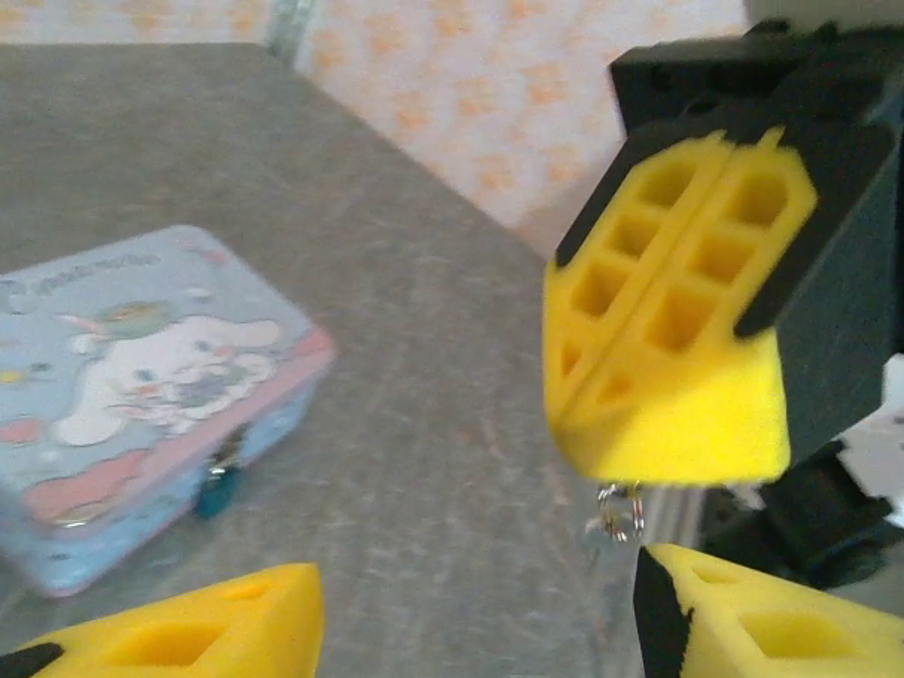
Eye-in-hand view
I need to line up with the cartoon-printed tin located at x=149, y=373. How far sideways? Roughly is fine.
Left: 6 inches
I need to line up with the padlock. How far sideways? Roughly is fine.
Left: 5 inches
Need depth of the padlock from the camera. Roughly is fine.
About 12 inches
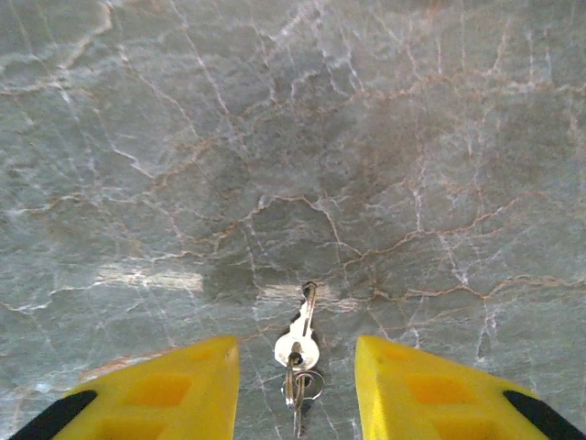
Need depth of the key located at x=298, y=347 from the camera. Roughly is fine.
About 4 inches
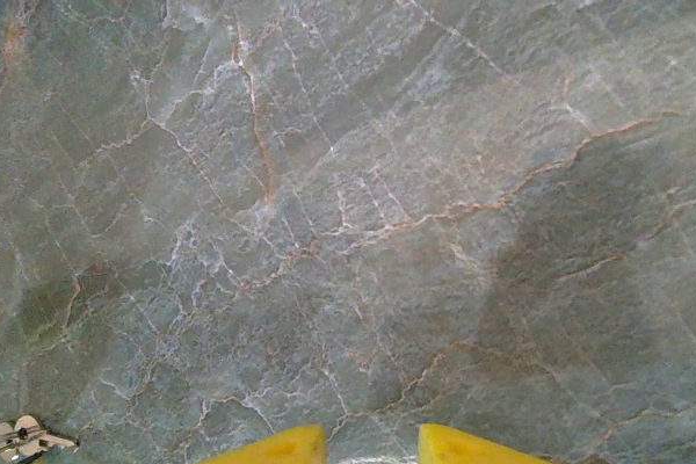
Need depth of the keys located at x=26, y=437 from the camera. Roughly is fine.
About 6 inches
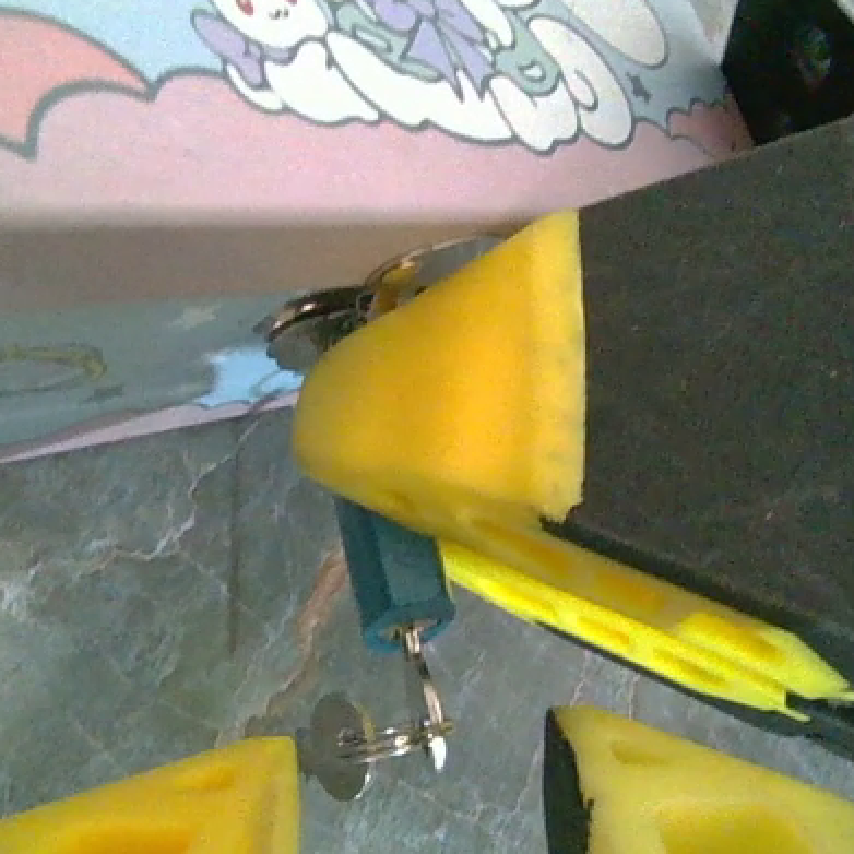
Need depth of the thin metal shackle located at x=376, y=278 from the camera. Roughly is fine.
About 4 inches
